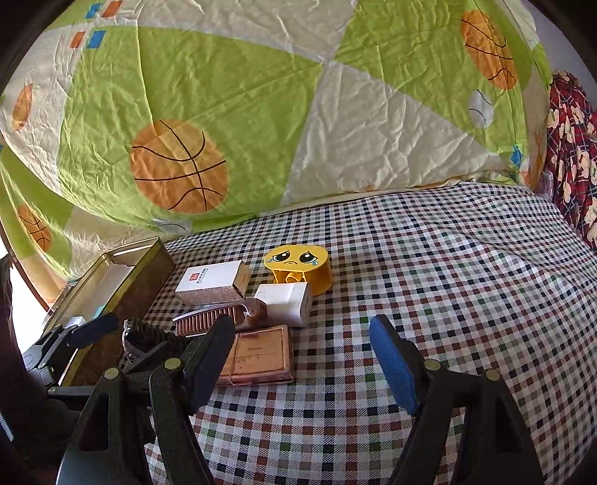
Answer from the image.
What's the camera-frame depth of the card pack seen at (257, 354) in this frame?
roughly 15.2 centimetres

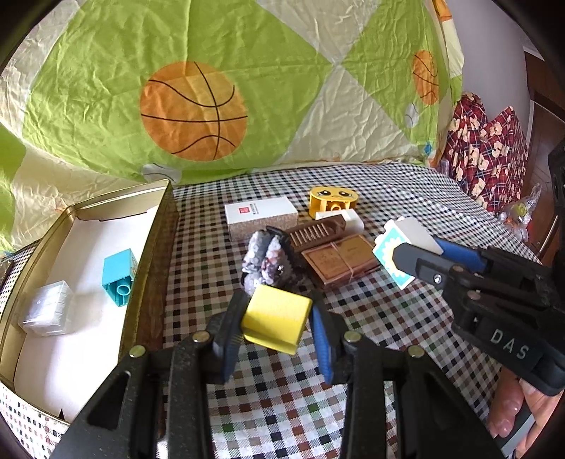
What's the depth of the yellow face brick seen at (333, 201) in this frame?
roughly 25.5 centimetres

